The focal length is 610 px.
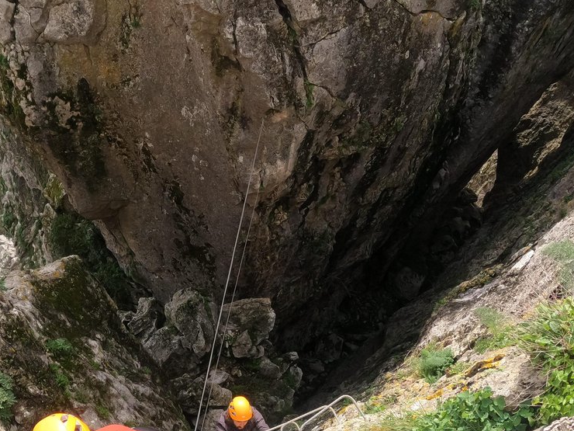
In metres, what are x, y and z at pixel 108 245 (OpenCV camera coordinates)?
(-4.94, 0.81, 16.41)

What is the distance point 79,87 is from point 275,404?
8.73m

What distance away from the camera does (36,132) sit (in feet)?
43.4

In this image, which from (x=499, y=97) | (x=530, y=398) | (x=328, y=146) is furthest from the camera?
(x=499, y=97)

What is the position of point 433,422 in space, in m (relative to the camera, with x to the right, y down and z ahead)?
(1.31, 1.87, 5.50)

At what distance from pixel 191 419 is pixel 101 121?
23.6ft

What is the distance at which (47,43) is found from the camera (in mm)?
12091

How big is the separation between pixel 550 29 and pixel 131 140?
1105 centimetres

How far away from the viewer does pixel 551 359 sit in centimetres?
507

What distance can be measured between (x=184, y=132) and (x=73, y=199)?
135 inches

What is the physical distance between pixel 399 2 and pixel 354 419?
26.5 feet

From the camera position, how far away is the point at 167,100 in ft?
42.7

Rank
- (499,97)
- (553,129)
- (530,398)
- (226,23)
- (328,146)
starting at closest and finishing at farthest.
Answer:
(530,398) < (226,23) < (328,146) < (499,97) < (553,129)

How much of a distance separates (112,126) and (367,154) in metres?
5.86

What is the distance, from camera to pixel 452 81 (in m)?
14.9

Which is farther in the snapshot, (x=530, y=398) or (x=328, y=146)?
(x=328, y=146)

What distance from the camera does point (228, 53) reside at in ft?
38.0

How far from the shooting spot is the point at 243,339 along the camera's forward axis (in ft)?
49.9

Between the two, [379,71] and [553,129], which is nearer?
[379,71]

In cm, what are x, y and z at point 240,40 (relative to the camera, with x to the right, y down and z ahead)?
(-89, -323, 1130)

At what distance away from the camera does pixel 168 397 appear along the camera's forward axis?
12.6 meters

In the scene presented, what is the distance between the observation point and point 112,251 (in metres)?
16.5

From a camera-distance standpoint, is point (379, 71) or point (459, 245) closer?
point (379, 71)
